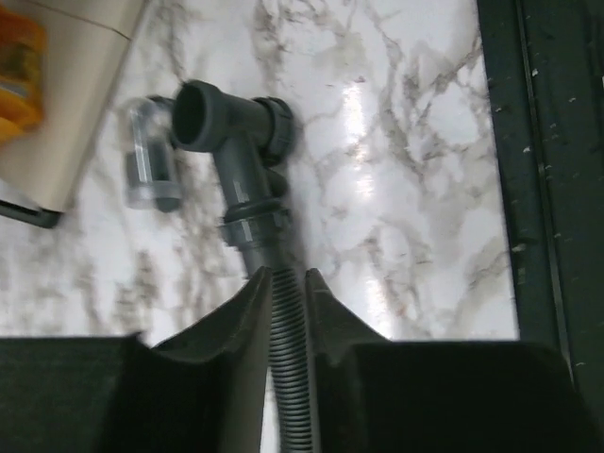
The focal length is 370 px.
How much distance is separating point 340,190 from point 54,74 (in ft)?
1.294

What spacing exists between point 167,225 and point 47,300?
213 mm

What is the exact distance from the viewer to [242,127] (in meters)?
0.316

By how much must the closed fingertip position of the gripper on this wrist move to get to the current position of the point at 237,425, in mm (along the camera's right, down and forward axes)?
(-8, 21, -73)

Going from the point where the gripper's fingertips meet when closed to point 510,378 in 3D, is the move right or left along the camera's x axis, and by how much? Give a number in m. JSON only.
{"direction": "right", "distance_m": 0.024}

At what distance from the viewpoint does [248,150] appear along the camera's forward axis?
32.2 cm

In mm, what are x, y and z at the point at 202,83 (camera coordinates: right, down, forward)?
(-82, -118, 295)

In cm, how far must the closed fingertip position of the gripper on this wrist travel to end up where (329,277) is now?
21.2

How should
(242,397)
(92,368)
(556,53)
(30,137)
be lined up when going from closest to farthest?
(92,368)
(242,397)
(556,53)
(30,137)

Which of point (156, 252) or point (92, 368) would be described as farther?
point (156, 252)

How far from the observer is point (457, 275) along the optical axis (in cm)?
32.0

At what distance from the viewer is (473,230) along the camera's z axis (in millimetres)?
317

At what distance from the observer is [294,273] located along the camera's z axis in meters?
0.338

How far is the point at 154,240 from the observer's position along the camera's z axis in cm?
42.7

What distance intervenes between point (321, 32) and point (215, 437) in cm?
38.9

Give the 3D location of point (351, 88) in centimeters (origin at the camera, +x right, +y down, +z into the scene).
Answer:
(4.6, -13.9, 35.9)

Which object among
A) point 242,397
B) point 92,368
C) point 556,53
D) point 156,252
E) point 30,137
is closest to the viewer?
point 92,368

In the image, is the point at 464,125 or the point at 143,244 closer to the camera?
the point at 464,125

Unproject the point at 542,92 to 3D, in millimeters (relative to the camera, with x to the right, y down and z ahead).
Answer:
(200, -116, 307)

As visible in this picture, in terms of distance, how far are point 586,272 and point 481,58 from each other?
199mm

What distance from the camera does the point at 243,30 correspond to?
40.1cm

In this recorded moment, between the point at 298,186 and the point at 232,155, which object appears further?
the point at 298,186

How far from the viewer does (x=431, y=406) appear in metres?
0.031

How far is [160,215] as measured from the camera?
426mm

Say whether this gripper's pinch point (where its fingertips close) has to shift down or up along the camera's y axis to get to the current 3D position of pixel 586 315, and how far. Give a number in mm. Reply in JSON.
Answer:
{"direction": "down", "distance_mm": 48}

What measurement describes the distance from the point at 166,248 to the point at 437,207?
0.963 feet

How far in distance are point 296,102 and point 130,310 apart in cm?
30.4
